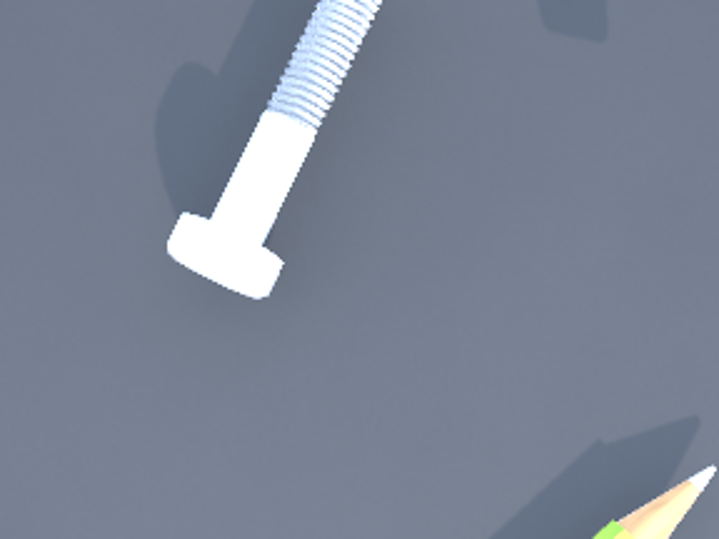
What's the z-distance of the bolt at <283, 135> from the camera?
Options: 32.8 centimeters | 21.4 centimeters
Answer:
21.4 centimeters
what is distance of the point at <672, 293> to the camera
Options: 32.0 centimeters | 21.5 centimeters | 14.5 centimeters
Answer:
21.5 centimeters
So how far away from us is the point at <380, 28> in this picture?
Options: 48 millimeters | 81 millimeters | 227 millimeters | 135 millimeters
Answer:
227 millimeters
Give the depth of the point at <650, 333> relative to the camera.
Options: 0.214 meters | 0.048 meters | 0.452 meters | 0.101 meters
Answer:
0.214 meters
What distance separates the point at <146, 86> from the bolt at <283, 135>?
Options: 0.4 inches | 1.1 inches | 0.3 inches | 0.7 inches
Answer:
1.1 inches
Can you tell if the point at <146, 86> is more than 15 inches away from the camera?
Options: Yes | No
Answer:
No
